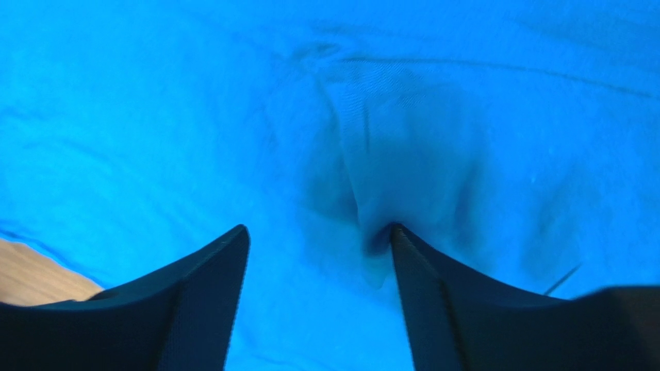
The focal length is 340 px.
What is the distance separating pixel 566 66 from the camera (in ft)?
0.37

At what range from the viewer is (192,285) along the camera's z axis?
8.9cm

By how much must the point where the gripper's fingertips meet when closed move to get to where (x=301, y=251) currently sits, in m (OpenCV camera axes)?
(-0.011, 0.016, 0.041)

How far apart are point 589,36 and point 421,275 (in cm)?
9.5

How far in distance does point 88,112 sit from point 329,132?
0.474 ft

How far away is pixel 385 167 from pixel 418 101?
3.2 centimetres

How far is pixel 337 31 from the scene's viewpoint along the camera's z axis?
13.0cm

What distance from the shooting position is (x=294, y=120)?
154 mm

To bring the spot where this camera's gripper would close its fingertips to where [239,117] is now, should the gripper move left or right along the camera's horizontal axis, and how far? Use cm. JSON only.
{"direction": "left", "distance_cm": 3.9}

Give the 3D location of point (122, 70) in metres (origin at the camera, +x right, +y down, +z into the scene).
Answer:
(-0.106, -0.060, 0.170)

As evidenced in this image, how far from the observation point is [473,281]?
8.2 centimetres

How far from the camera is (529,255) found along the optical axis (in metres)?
0.15

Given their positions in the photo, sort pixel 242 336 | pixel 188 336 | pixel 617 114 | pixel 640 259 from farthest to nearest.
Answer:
pixel 242 336 → pixel 640 259 → pixel 617 114 → pixel 188 336

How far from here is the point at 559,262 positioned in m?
0.15

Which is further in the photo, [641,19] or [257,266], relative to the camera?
[257,266]

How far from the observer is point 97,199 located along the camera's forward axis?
0.22 m

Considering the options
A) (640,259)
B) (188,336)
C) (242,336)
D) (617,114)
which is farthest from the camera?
(242,336)

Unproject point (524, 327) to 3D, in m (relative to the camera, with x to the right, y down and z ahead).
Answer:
(0.028, 0.020, 0.047)

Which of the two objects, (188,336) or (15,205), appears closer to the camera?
(188,336)

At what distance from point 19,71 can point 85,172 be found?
0.214 feet

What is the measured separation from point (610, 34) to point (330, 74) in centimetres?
9.5

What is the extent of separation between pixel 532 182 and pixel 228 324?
130 mm

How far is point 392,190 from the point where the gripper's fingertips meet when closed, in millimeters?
38

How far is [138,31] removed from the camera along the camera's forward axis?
0.16 metres

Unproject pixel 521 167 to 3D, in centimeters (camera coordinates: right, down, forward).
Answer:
(7.7, -0.8, 13.4)

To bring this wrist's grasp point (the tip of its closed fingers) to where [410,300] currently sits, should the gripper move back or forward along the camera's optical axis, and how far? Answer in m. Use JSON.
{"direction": "back", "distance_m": 0.036}

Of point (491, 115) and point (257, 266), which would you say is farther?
point (257, 266)
